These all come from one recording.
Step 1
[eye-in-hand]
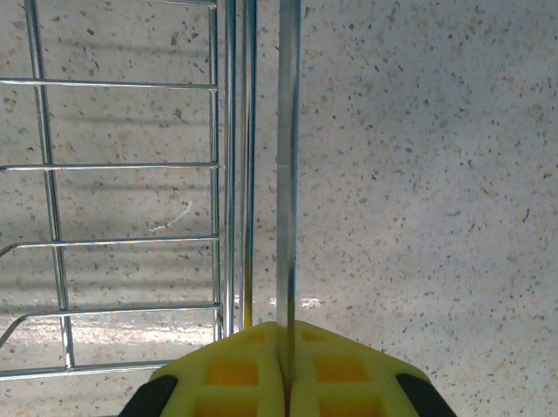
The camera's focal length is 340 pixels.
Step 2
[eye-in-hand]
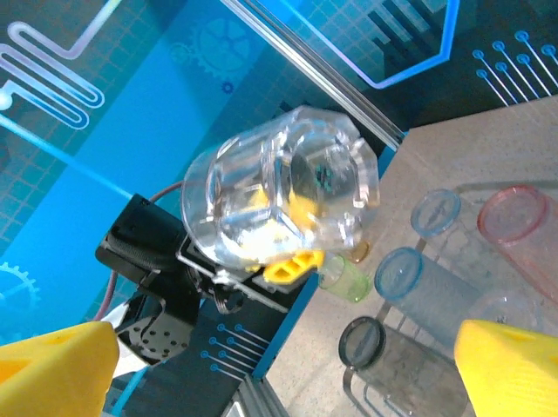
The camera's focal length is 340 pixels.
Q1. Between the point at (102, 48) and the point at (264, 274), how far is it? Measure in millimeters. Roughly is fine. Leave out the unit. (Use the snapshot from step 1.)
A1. 127

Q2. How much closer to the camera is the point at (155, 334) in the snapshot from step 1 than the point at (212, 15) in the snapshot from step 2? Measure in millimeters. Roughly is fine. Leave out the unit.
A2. 590

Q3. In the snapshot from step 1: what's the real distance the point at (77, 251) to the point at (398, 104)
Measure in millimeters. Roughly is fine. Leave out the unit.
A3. 170

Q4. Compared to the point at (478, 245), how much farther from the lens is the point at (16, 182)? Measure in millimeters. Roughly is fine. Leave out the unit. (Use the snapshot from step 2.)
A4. 186

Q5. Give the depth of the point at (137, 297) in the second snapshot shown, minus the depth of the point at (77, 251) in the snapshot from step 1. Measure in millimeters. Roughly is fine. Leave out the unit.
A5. 204

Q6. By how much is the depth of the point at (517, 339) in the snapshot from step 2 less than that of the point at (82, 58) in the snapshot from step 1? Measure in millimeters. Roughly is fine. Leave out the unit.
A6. 68

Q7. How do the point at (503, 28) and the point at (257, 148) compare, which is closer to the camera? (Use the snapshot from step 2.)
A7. point at (257, 148)

